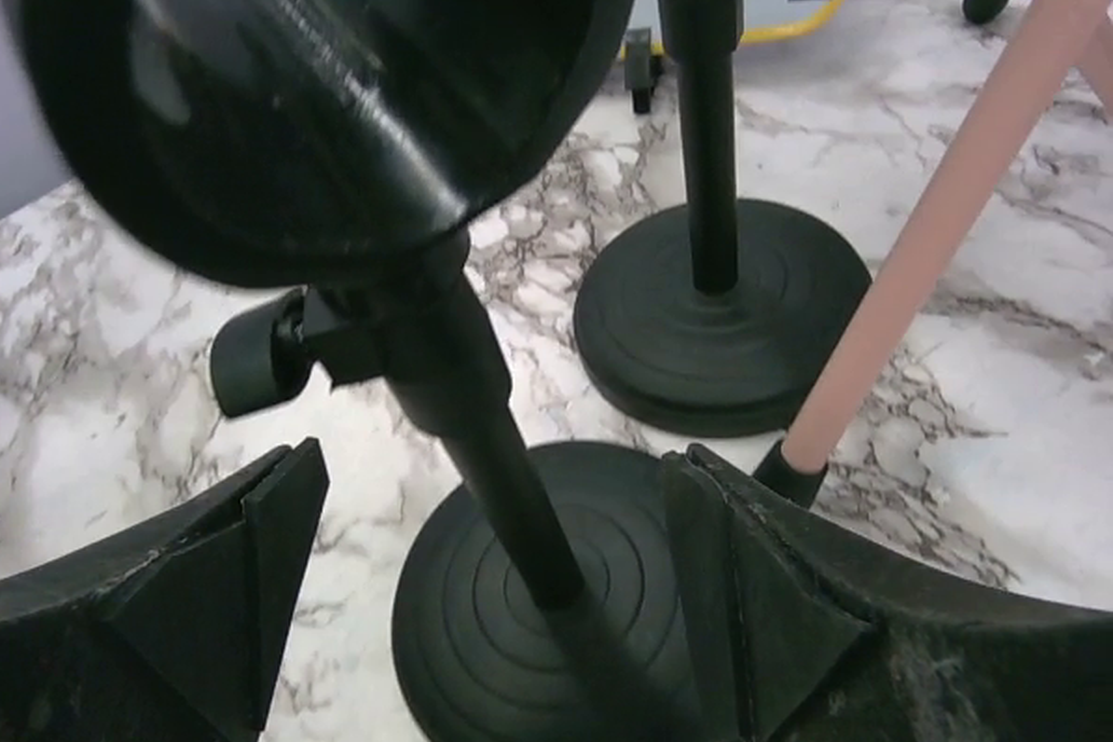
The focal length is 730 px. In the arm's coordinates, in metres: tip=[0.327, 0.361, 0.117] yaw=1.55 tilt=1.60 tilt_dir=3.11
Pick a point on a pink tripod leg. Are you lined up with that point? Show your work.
Pink tripod leg: pixel (1069, 8)
Spot straight below the gripper: (493, 464)
Gap right in the image ≈ 0.125 m
Gap up in the image ≈ 0.059 m
Image right, in the arm's axes = (cos(yaw), sin(yaw)) = (cos(1.55), sin(1.55)) = (0.021, 1.000)
Image up, in the arm's axes = (-sin(yaw), cos(yaw)) = (-1.000, 0.021)
Move = gap right × image right + gap up × image up = 0.125 × (0.021, 1.000) + 0.059 × (-1.000, 0.021) = (-0.056, 0.126) m
Target = tip + move = (0.327, 0.361) + (-0.056, 0.126) = (0.271, 0.487) m
Distance to move = √((-0.056)² + 0.126²) = 0.138 m
Lined up (within 0.02 m)? 0.138 ≥ 0.02, so no
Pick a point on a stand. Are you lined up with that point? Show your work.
Stand: pixel (713, 312)
Spot straight below the gripper: (493, 464)
Gap right in the image ≈ 0.061 m
Gap up in the image ≈ 0.106 m
Image right, in the arm's axes = (cos(yaw), sin(yaw)) = (cos(1.55), sin(1.55)) = (0.021, 1.000)
Image up, in the arm's axes = (-sin(yaw), cos(yaw)) = (-1.000, 0.021)
Move = gap right × image right + gap up × image up = 0.061 × (0.021, 1.000) + 0.106 × (-1.000, 0.021) = (-0.105, 0.063) m
Target = tip + move = (0.327, 0.361) + (-0.105, 0.063) = (0.222, 0.424) m
Distance to move = √((-0.105)² + 0.063²) = 0.122 m
Lined up (within 0.02 m)? 0.122 ≥ 0.02, so no
